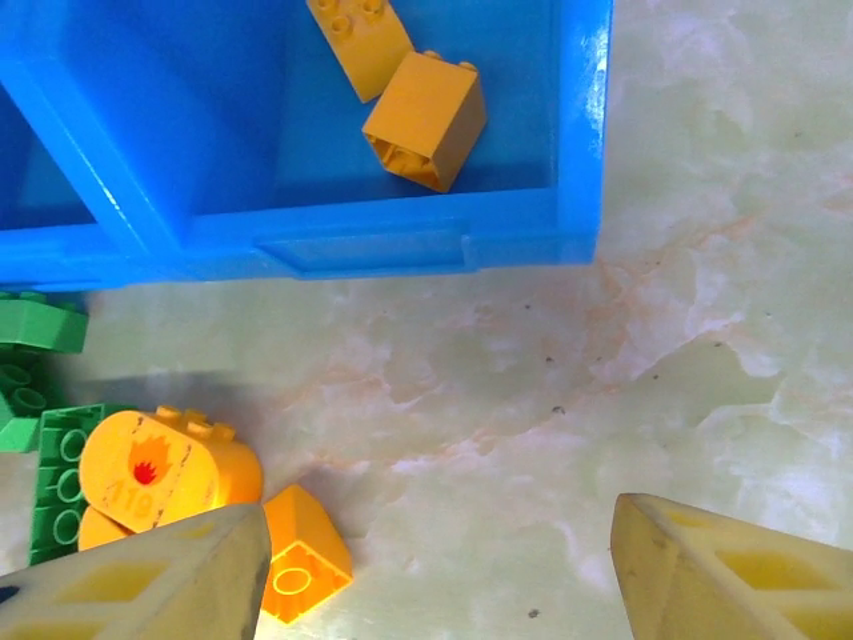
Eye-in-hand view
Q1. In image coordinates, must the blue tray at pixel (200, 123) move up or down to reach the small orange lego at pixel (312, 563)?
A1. down

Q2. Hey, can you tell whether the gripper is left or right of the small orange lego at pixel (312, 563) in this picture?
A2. right

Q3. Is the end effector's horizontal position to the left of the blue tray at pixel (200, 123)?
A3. no

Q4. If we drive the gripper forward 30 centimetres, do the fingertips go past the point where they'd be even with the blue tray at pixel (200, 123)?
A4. yes

